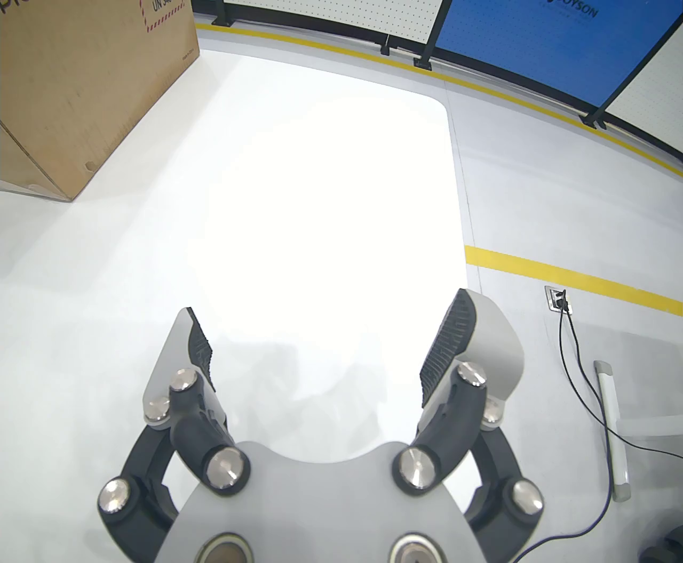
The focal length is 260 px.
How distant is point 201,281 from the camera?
8.16 inches

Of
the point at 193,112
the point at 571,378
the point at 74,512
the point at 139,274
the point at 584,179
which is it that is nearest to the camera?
the point at 74,512

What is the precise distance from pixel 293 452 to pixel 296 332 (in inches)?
3.10

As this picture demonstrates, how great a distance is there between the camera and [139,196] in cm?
23.2

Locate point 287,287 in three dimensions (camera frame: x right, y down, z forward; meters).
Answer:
(-0.041, 0.005, 0.216)

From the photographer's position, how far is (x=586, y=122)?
1.89m

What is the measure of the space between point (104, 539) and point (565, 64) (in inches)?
115.38

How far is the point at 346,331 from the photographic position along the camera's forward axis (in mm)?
207

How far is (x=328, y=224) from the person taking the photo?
25.1 centimetres

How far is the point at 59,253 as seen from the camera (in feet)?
0.65

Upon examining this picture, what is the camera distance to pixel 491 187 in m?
1.25

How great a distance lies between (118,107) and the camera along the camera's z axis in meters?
0.23

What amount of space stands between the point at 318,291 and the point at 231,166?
0.17 metres

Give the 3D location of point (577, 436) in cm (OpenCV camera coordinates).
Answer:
(77.2, 48.8, 76.6)

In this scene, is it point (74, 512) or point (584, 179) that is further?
point (584, 179)

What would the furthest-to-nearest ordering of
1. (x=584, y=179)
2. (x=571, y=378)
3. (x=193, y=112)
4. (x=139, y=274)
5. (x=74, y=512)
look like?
(x=584, y=179)
(x=571, y=378)
(x=193, y=112)
(x=139, y=274)
(x=74, y=512)

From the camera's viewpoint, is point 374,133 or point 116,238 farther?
point 374,133

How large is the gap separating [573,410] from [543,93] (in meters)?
2.34

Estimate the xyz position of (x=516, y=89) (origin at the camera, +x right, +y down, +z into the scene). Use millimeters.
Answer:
(1423, -1519, 1867)

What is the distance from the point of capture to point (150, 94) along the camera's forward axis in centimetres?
27.7

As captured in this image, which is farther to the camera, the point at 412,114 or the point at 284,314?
the point at 412,114

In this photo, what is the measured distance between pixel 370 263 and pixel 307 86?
0.29 metres

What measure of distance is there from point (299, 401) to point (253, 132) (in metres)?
0.29
